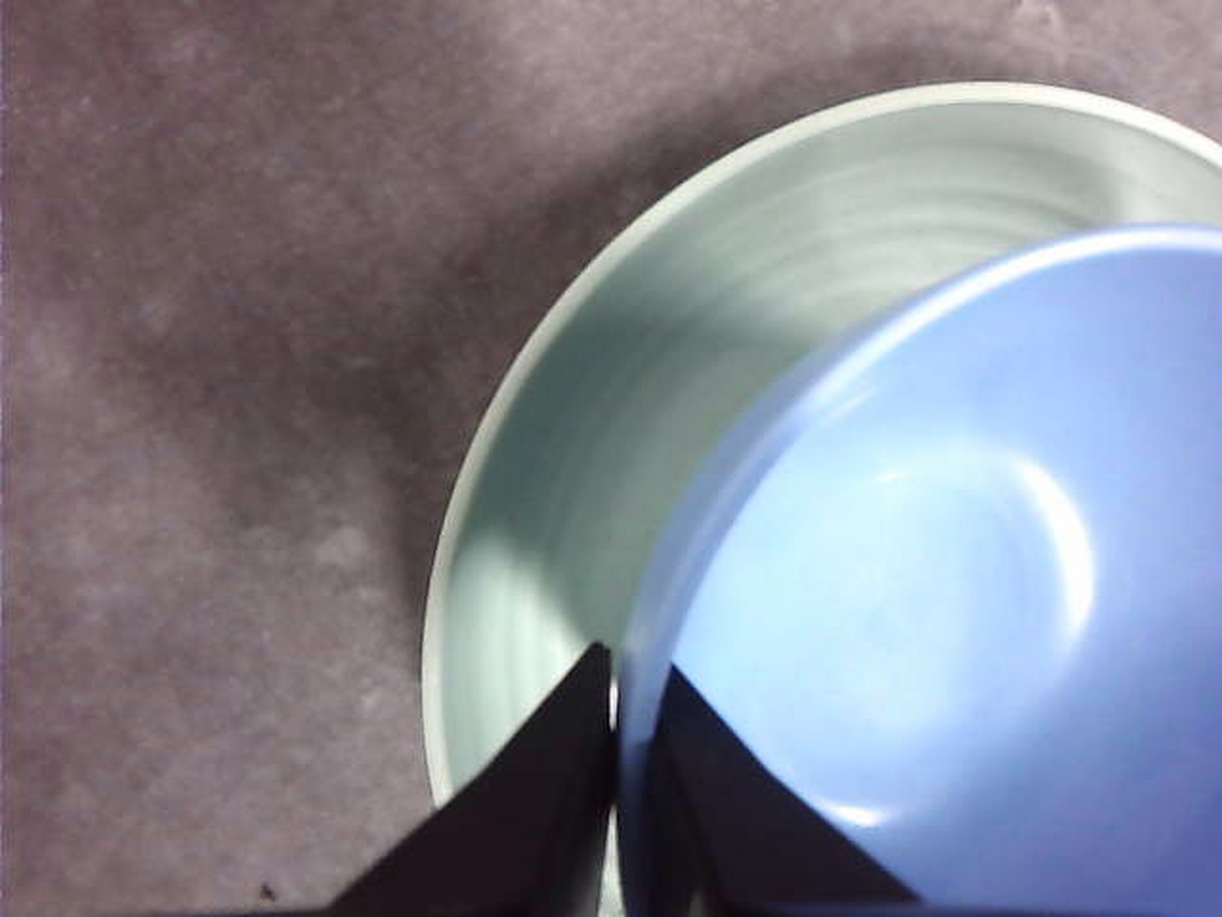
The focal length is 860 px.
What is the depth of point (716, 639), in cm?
15.4
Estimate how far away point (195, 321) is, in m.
0.16
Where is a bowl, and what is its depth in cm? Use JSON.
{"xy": [955, 612], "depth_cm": 16.6}
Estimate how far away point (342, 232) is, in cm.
15.8
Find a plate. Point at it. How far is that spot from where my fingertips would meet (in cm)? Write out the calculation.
Where the fingertips would meet: pixel (632, 667), depth ≈ 12.3 cm
Plate: pixel (611, 423), depth ≈ 16.6 cm
Ahead = object depth - fingertip depth = 16.6 - 12.3 = 4.3 cm
Right of the fingertips ≈ -0.4 cm
Down from the fingertips ≈ -3.7 cm
Distance = √(ahead² + right² + down²) = √(4.3² + (-0.4)² + (-3.7)²) = 5.7 cm
